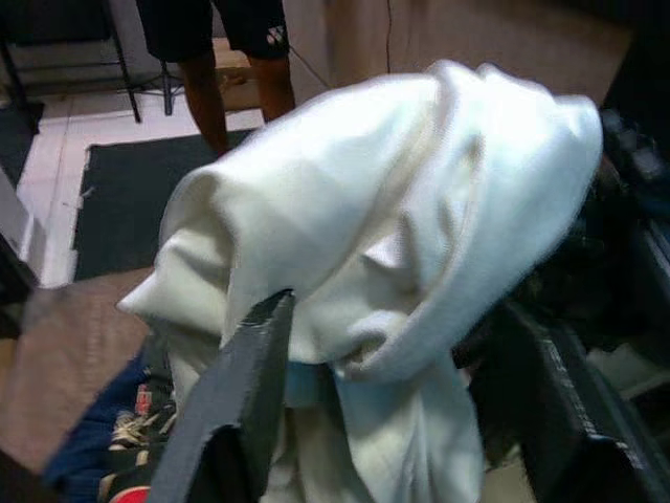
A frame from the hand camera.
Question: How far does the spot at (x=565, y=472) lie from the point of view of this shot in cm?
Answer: 7.0 centimeters from the camera.

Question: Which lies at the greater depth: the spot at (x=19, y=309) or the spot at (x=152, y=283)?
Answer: The spot at (x=19, y=309) lies farther out.

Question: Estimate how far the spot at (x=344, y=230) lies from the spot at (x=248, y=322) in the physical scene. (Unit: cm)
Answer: Approximately 3.5 centimeters.

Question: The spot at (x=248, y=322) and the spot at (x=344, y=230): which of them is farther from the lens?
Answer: The spot at (x=344, y=230), by depth.

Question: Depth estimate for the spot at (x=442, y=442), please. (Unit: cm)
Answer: Its depth is about 13.3 centimeters.

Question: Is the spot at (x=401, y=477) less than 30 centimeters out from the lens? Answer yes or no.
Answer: Yes.

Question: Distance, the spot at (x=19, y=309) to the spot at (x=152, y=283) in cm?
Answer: Around 114.8 centimeters.

